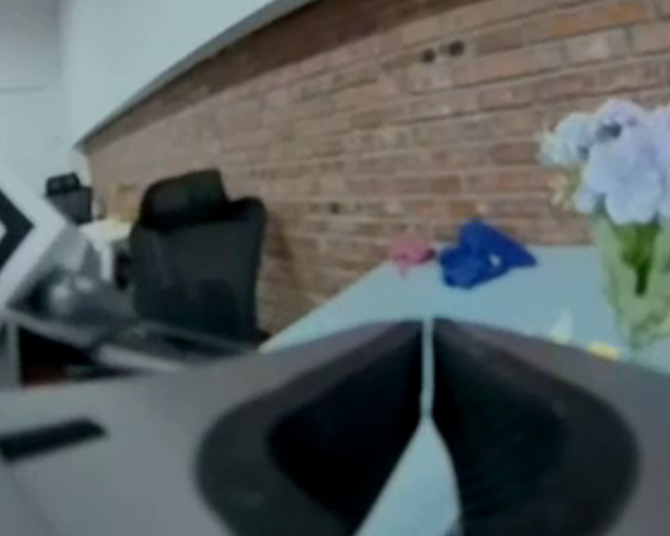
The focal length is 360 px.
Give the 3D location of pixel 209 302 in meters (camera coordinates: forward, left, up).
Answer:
(1.158, 0.382, -0.114)

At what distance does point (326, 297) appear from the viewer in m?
1.271

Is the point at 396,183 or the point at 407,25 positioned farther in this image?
the point at 396,183

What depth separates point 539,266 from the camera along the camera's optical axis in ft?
1.958

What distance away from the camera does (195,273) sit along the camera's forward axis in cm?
120.0

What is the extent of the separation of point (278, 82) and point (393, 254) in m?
0.667

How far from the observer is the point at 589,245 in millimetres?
598

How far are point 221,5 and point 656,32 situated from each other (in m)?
1.134

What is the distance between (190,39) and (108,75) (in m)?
1.246

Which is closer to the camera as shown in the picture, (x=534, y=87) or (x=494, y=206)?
(x=534, y=87)

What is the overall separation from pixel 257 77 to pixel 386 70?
54.5 centimetres

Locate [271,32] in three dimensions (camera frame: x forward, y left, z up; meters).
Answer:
(0.970, 0.233, 0.705)

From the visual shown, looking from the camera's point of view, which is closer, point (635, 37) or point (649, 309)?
point (649, 309)

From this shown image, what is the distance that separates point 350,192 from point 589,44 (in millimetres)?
705

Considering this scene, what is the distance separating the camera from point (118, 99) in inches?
72.57

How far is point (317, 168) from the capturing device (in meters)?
1.050

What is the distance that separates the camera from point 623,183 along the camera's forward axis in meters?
0.146

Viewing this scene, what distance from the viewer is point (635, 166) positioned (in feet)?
0.453

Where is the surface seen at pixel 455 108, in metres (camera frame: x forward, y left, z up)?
(0.670, -0.248, 0.327)

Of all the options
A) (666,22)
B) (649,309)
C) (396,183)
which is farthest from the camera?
(396,183)

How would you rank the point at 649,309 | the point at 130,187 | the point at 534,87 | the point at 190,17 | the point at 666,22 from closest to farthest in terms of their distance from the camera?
1. the point at 649,309
2. the point at 666,22
3. the point at 534,87
4. the point at 190,17
5. the point at 130,187

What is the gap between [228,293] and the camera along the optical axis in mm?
1164

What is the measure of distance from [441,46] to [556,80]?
0.854 ft
